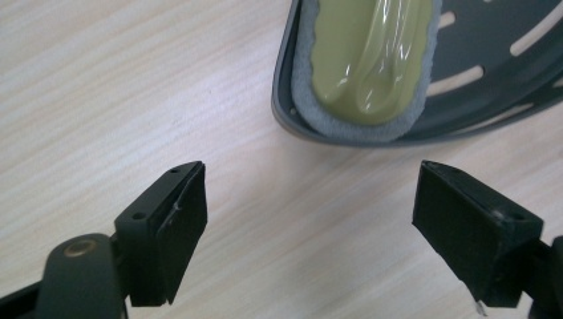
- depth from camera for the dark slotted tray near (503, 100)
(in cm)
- 19.0 cm
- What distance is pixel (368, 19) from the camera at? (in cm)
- 13.7 cm
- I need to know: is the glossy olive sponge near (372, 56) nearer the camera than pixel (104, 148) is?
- yes
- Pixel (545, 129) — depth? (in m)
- 0.195 m
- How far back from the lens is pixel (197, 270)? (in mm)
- 189 mm
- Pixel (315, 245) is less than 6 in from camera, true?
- no
